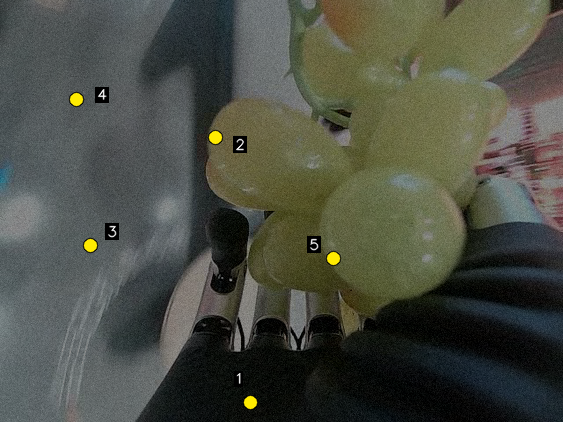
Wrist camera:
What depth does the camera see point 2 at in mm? 79
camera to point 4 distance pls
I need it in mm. 311
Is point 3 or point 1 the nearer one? point 1
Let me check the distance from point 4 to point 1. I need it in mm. 372
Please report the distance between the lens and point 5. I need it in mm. 62
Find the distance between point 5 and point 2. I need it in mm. 47
